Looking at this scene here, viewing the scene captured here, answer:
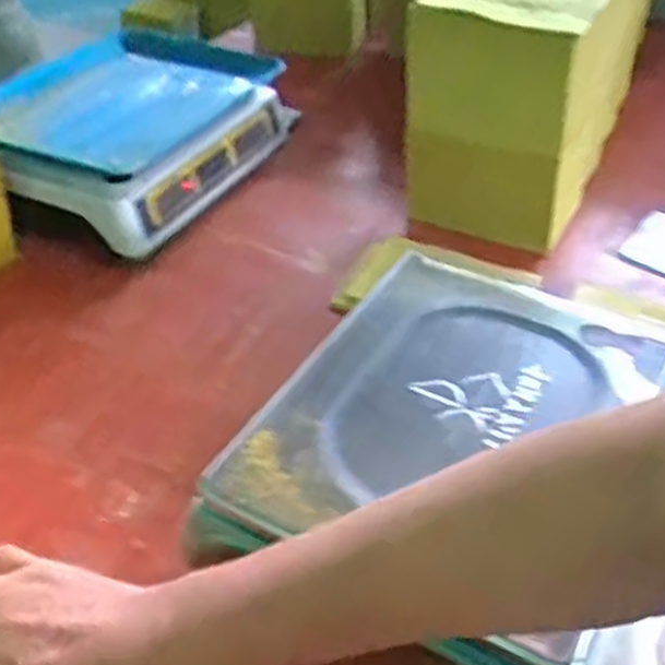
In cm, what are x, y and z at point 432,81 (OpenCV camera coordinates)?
(9.3, -23.5, 79.1)

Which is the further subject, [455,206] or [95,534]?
[455,206]

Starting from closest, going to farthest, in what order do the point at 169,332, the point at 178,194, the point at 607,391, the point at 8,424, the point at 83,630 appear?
the point at 83,630, the point at 607,391, the point at 8,424, the point at 169,332, the point at 178,194

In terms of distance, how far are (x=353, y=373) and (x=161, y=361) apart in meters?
0.220

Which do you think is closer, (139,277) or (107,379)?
(107,379)

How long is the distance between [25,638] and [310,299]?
48.9cm

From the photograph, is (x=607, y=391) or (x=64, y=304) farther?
(x=64, y=304)

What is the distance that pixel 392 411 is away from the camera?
1.746ft

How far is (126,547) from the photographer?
0.559 meters

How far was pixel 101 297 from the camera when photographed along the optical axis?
0.770 meters

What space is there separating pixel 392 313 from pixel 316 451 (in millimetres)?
145

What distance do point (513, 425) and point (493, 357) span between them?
6.3 centimetres

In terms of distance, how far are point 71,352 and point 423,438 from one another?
0.351 metres

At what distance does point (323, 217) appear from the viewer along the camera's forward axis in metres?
0.874

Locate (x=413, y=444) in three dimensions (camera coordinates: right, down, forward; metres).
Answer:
(0.050, 0.070, 0.508)

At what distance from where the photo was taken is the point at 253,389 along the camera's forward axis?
68.7cm

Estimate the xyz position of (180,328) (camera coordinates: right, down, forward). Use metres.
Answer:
(-0.138, -0.003, 0.742)

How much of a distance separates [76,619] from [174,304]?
0.452 m

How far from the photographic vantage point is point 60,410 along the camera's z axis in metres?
0.654

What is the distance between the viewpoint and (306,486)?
47.7 centimetres

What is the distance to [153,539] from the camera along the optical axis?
22.32 inches

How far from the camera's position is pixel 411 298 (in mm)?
611

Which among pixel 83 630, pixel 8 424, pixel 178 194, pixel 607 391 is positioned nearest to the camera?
pixel 83 630
